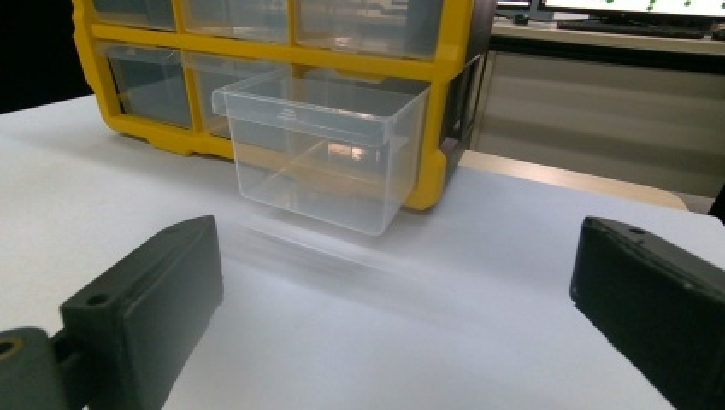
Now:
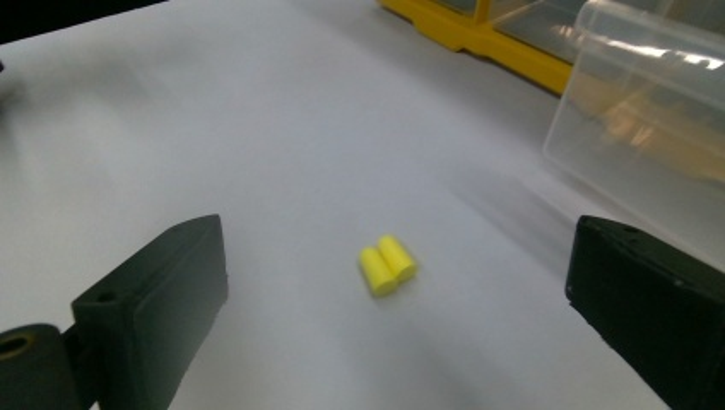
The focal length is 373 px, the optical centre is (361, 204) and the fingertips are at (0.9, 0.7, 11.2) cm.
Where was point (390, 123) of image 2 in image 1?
[128, 209]
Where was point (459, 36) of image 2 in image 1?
[185, 143]
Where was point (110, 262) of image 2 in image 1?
out of view
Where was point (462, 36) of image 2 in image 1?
[187, 143]
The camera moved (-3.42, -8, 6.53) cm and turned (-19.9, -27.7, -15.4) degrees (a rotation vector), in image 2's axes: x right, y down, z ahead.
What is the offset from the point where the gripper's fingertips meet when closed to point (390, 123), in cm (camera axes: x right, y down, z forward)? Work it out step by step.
In image 1: (128, 209)
Lens distortion: small
Corrected for the turn = (128, 209) rotated by (19.9, 27.7, 15.4) degrees = (347, 48)
Disparity in y = 48 - 123 = -75 px
Pixels from centre = 48 - 204 = -156 px
Depth = (focal length * move down - pixels from centre * move ahead) / disparity = (373 * (-8) - (-156) * 6.53) / (-75) = (-2984 - (-1018.68)) / (-75) = -1965.32 / (-75) = 26.2 cm
Right of the camera = (x - centre x) * depth / focal length = (390 - 361) * 26.2 / 373 = 2.0 cm
Down from the camera = (y - centre y) * depth / focal length = (123 - 204) * 26.2 / 373 = -5.7 cm
Offset = (right, down, depth) - fingertips = (2.0, -5.7, 26.2) - (0.9, 0.7, 11.2) = (1.1, -6.4, 15.0) cm
Between the fingers? no
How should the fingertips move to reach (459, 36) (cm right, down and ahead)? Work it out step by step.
In image 1: (185, 143)
Lens distortion: small
Corrected for the turn = (185, 143) rotated by (19.9, 27.7, 15.4) degrees = (408, -16)
Disparity in y = -16 - 36 = -52 px
Pixels from centre = -16 - 204 = -220 px
Depth = (focal length * move down - pixels from centre * move ahead) / disparity = (373 * (-8) - (-220) * 6.53) / (-52) = (-2984 - (-1436.6)) / (-52) = -1547.4 / (-52) = 29.8 cm
Right of the camera = (x - centre x) * depth / focal length = (459 - 361) * 29.8 / 373 = 7.8 cm
Down from the camera = (y - centre y) * depth / focal length = (36 - 204) * 29.8 / 373 = -13.4 cm
Offset = (right, down, depth) - fingertips = (7.8, -13.4, 29.8) - (0.9, 0.7, 11.2) = (6.9, -14.1, 18.6) cm
Between the fingers? no
